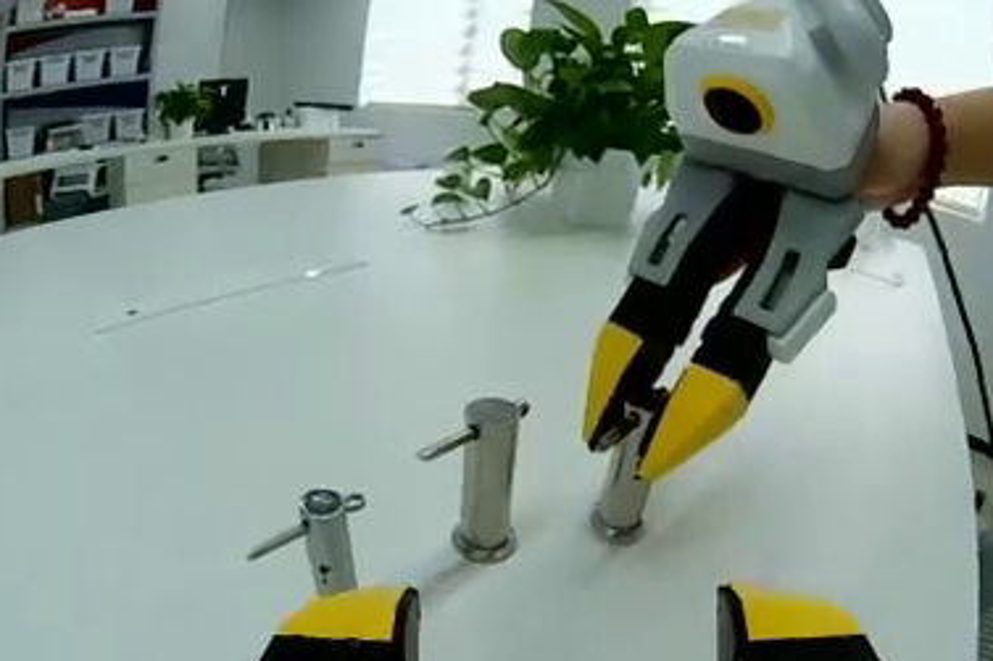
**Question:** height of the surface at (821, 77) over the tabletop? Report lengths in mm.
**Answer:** Its height is 195 millimeters.

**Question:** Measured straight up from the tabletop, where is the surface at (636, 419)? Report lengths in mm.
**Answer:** Its height is 61 millimeters.

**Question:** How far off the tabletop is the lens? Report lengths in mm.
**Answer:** It's 165 millimeters up.

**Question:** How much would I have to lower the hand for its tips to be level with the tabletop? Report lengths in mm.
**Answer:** The tips are 66 millimeters up.

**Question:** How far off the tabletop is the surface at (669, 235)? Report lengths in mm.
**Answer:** Its height is 124 millimeters.

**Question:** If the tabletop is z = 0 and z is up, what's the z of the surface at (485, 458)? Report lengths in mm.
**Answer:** It's 49 millimeters up.

